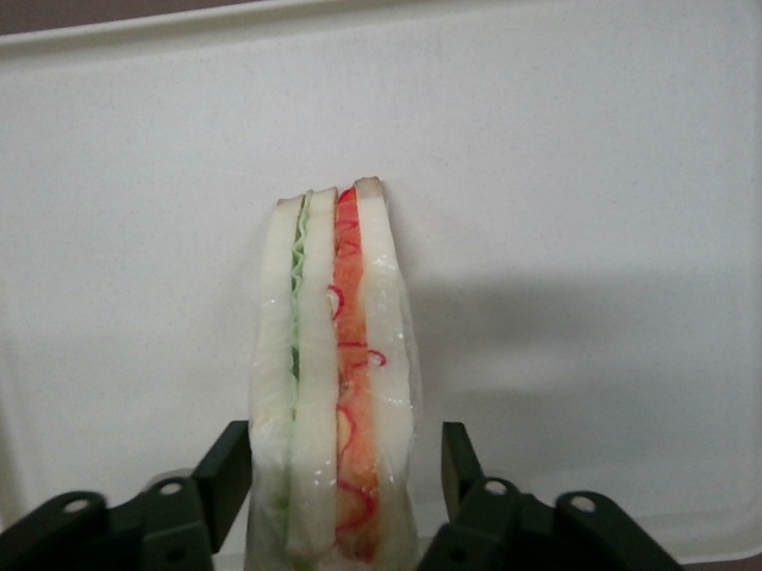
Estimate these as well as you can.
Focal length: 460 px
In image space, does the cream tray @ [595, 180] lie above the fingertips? yes
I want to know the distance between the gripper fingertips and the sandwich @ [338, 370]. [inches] 1.2
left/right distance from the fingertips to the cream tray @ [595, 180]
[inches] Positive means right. +4.2
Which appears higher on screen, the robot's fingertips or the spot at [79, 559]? the robot's fingertips
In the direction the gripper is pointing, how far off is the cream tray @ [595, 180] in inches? 2.1
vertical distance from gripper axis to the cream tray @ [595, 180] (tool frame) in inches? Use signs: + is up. +3.7
